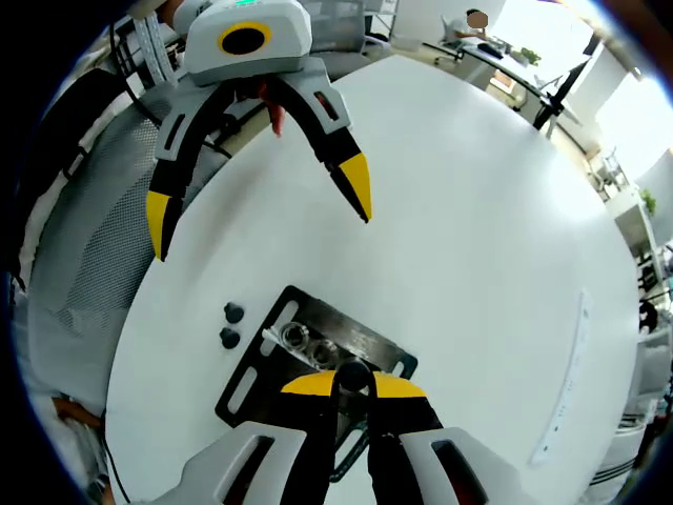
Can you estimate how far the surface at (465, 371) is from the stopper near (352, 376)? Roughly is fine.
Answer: About 137 mm
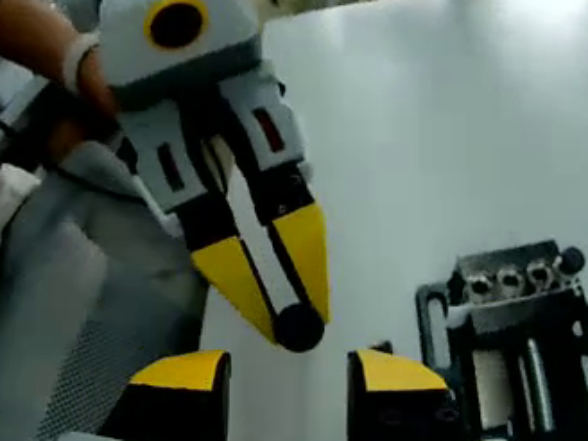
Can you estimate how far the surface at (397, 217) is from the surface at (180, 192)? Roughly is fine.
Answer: About 224 mm
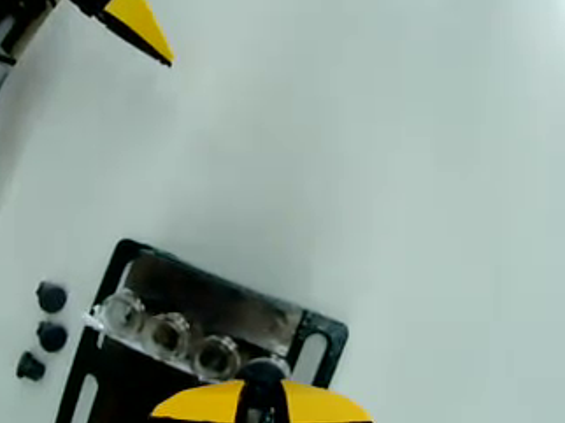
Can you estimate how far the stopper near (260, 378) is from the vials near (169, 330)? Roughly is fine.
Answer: About 48 mm
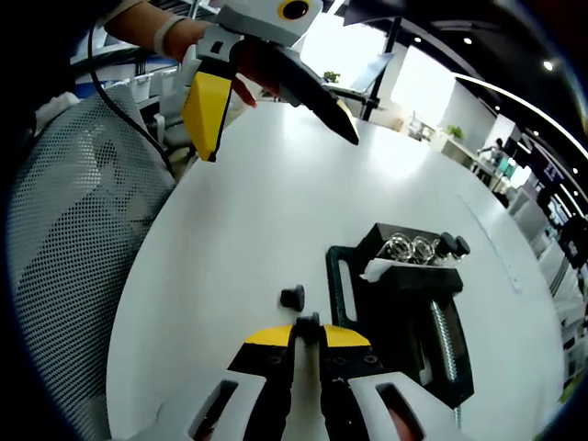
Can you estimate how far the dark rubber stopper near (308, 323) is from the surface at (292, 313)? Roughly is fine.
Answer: About 15 mm
